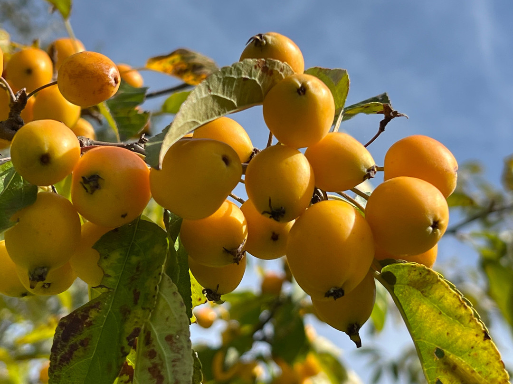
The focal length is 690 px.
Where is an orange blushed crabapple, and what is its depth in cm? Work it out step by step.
Location: (329, 249)
Edge pixels: (321, 300), (338, 200)
Span in pixels = √((338 − 321)² + (300 − 200)²) = 101 px
Actual span ≈ 2.7 cm
Distance from the camera = focal length × actual span / span in pixels = 690 × 2.7 / 101 = 18.4 cm
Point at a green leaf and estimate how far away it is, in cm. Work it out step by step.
Location: (218, 100)
Edge pixels: (147, 148), (277, 61)
Span in pixels = √((277 − 147)² + (148 − 61)²) = 156 px
Actual span ≈ 4.3 cm
Distance from the camera = focal length × actual span / span in pixels = 690 × 4.3 / 156 = 19.0 cm
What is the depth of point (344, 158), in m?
0.19
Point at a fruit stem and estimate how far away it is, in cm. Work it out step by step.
Location: (41, 88)
Edge pixels: (26, 96), (56, 81)
Span in pixels = √((56 − 26)² + (96 − 81)²) = 34 px
Actual span ≈ 1.0 cm
Distance from the camera = focal length × actual span / span in pixels = 690 × 1.0 / 34 = 20.3 cm
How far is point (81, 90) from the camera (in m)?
0.21
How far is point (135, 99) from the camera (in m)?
0.30
